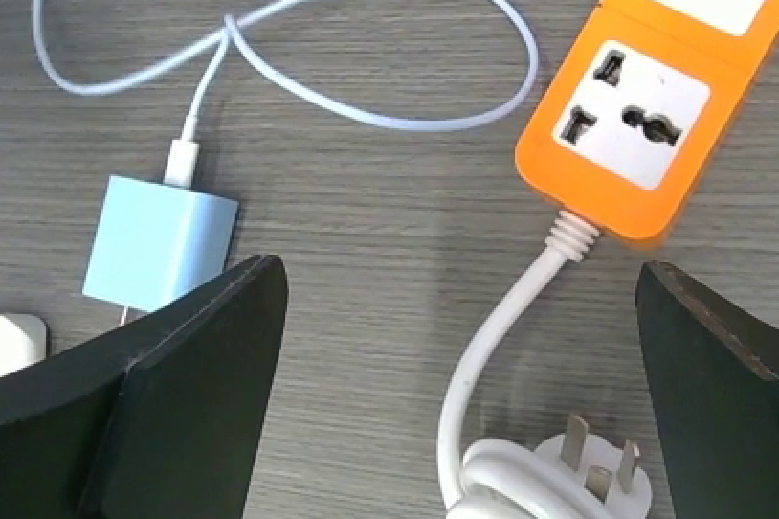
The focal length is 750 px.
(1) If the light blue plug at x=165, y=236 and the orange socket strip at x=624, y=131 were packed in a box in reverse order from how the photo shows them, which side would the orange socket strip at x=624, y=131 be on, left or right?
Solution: left
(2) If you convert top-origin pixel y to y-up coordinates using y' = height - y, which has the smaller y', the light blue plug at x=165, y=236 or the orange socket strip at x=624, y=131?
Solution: the light blue plug
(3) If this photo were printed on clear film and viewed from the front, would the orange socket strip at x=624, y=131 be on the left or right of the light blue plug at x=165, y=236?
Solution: right
